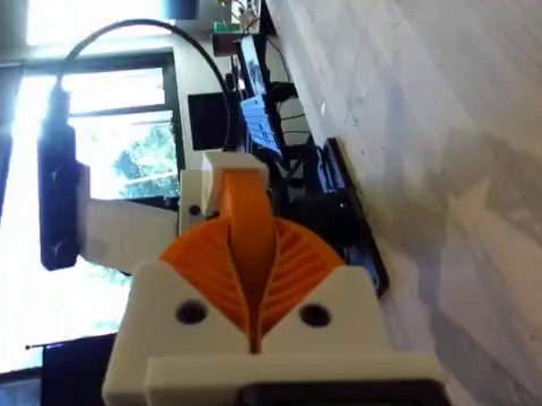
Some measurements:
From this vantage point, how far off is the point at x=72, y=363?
52.9 in
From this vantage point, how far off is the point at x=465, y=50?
10.2 in
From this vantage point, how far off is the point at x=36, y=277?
69.6 in
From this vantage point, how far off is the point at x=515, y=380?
9.9 in
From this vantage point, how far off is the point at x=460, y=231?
11.3 in
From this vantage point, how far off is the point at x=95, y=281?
71.6 in
